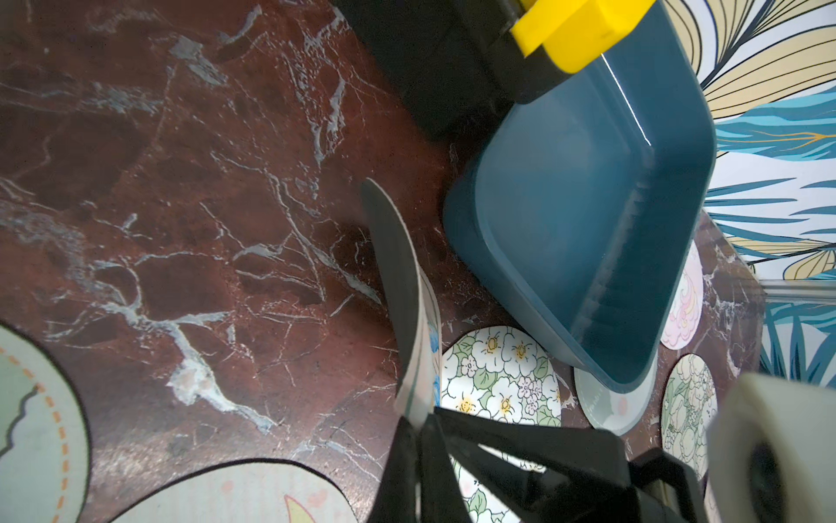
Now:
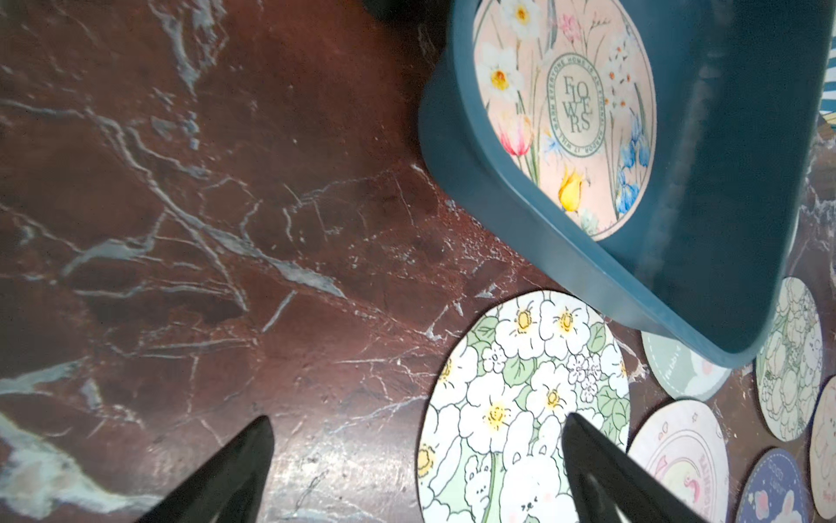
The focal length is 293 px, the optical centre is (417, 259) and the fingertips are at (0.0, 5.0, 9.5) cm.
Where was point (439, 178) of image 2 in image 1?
[450, 239]
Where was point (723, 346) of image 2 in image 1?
[614, 378]
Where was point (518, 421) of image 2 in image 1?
[480, 415]
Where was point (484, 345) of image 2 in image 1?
[463, 355]
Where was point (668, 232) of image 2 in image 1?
[597, 301]
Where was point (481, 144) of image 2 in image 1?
[480, 223]
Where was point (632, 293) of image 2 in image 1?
[563, 338]
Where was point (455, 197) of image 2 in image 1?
[458, 253]
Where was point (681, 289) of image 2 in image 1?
[599, 340]
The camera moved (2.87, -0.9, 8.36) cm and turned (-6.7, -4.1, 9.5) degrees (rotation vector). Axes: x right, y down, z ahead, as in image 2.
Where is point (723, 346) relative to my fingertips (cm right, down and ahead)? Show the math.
Same point in image 1: (614, 378)
Lens distortion: small
Without the rotation = (614, 378) rotated by (6.7, 4.1, -9.5) degrees = (653, 309)
Shift in x = 653 − 723 = -70 px
Pixels from centre = 653 − 417 = 236 px
Depth = (focal length × move right − pixels from centre × move ahead) / shift = (293 × 2.87 − 236 × 8.36) / (-70) = (840.91 − 1972.96) / (-70) = -1132.05 / (-70) = 16.2 cm
Right of the camera ≈ 17.0 cm
Down from the camera ≈ 4.5 cm
Offset = (right, down, depth) − fingertips = (17.0, 4.5, 16.2) − (0.0, 5.0, 9.5) = (17.0, -0.5, 6.7) cm
If I closed now, would that point be between the fingertips? no
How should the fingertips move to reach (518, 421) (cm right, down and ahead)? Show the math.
Same point in image 1: (480, 415)
Lens distortion: small
Without the rotation = (480, 415) rotated by (6.7, 4.1, -9.5) degrees = (520, 363)
Shift in y = 363 − 421 = -58 px
Pixels from centre = 363 − 259 = 104 px
Depth = (focal length × move down − pixels from centre × move ahead) / shift = (293 × (-0.9) − 104 × 8.36) / (-58) = (-263.7 − 869.44) / (-58) = -1133.14 / (-58) = 19.5 cm
Right of the camera ≈ 6.8 cm
Down from the camera ≈ 10.1 cm
Offset = (right, down, depth) − fingertips = (6.8, 10.1, 19.5) − (0.0, 5.0, 9.5) = (6.8, 5.1, 10.0) cm
If I closed now, would that point be between the fingertips? no
